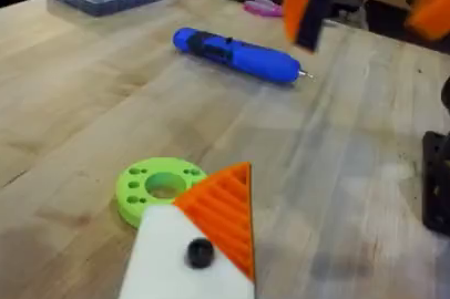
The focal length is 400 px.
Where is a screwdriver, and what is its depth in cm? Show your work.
Position in the image: (238, 54)
Edge pixels: (175, 33), (300, 75)
Span in the image = √((300 - 175)² + (75 - 33)²) = 132 px
True span ≈ 20.8 cm
Distance = focal length × true span / span in the image = 400 × 20.8 / 132 = 63.0 cm
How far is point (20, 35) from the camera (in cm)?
60.3
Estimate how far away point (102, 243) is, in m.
0.337
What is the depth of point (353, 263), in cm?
36.7
